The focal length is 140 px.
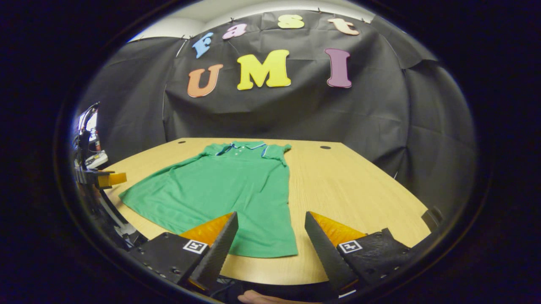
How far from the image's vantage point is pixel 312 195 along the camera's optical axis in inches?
10.58

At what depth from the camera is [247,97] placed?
0.754 m

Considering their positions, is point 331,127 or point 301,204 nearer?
point 301,204

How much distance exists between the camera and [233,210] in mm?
222

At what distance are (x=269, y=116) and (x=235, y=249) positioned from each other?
2.492 feet

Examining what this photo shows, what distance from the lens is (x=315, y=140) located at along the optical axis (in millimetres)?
779

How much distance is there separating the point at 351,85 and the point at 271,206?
0.788 meters

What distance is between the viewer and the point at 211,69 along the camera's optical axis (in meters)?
0.740

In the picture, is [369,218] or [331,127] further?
[331,127]

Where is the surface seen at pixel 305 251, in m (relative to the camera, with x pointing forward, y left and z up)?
(0.138, -0.048, -0.152)

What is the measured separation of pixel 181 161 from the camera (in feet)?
1.351

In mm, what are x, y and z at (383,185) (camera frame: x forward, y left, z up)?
(269, -309, -92)

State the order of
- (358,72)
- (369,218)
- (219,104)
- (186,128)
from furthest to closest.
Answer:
(186,128), (219,104), (358,72), (369,218)

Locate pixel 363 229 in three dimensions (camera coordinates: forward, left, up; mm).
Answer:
(154, -155, -142)

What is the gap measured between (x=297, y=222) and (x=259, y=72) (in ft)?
2.848

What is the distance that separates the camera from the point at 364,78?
509 millimetres

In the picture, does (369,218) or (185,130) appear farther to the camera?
(185,130)

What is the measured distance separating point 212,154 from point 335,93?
2.361ft

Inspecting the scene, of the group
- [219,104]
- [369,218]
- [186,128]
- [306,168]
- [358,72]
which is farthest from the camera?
[186,128]

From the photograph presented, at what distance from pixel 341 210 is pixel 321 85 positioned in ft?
2.338

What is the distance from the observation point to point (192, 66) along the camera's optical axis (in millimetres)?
743

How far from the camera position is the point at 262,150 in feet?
1.837

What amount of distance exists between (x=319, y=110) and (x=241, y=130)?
500mm
